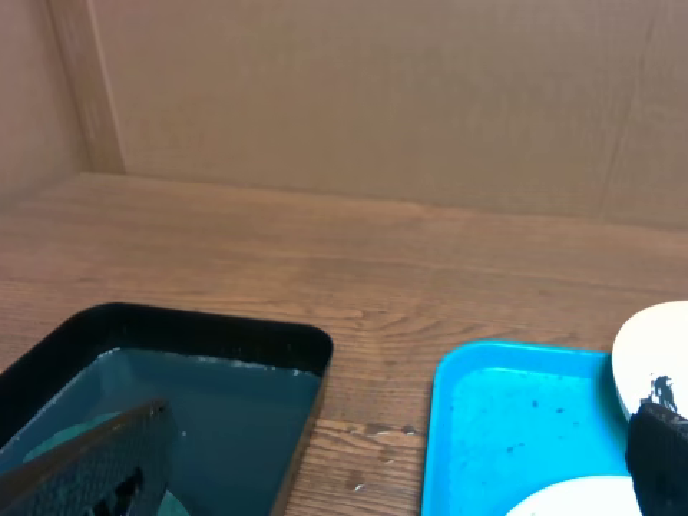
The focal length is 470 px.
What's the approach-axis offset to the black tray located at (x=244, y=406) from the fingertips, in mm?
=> 159
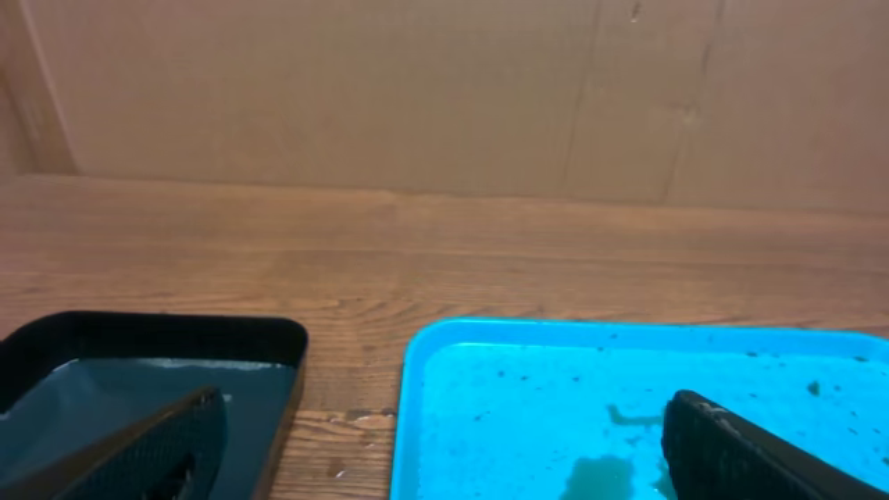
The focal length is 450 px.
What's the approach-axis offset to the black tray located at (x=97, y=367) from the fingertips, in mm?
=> 167
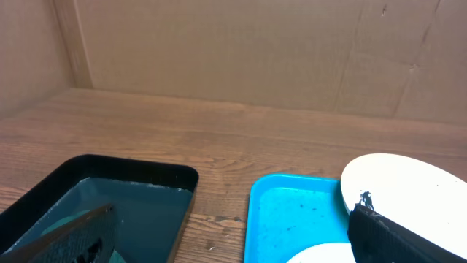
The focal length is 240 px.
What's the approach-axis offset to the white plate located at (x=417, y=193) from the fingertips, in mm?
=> 189
